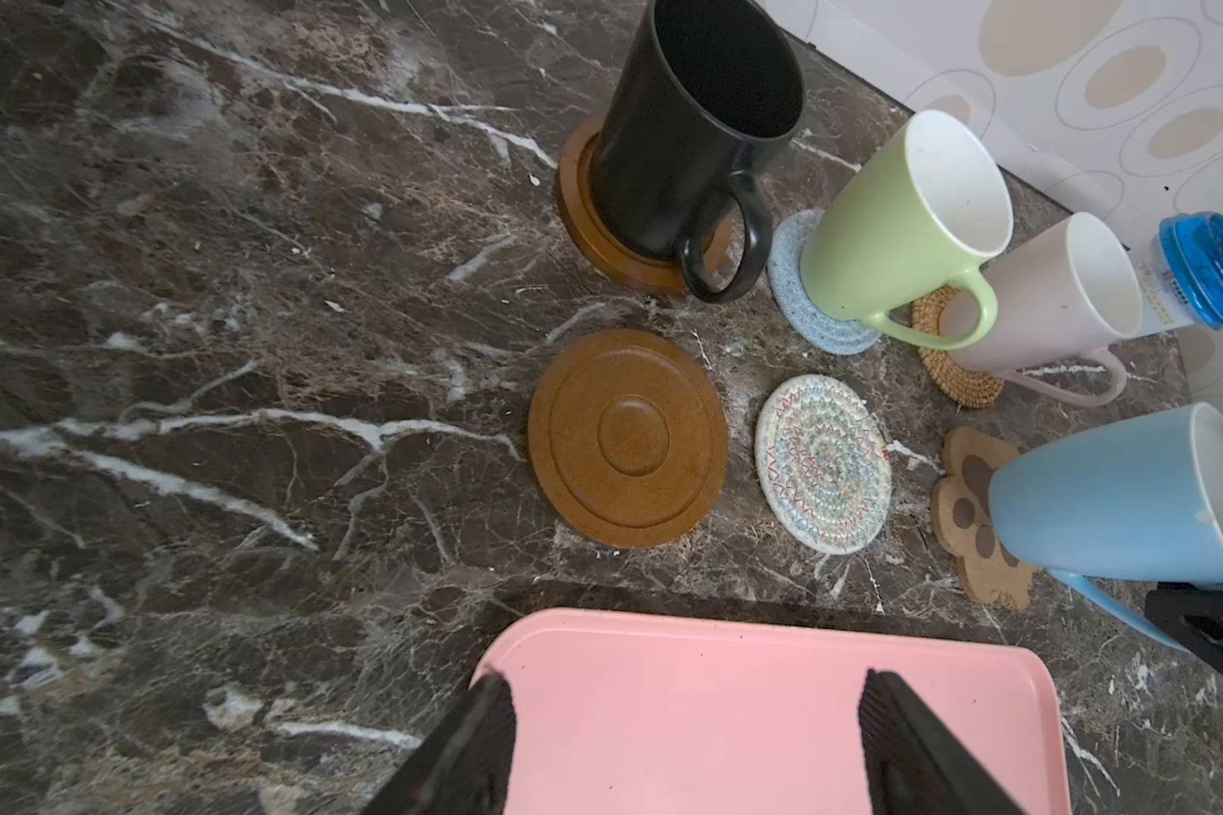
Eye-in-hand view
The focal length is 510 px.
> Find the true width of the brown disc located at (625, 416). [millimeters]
107 millimeters
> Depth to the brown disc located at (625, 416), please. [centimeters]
26.6 centimeters
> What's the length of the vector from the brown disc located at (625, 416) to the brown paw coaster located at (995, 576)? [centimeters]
29.1 centimeters
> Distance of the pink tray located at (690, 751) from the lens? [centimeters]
24.3 centimeters
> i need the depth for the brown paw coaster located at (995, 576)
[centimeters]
36.1 centimeters
